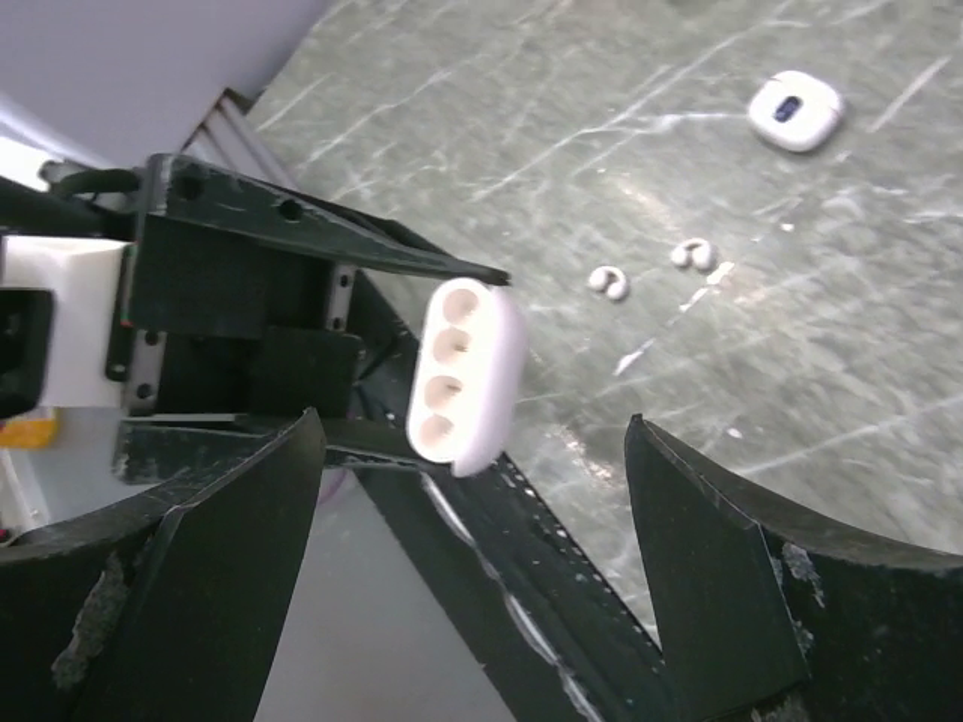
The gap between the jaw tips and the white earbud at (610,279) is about 32 centimeters.
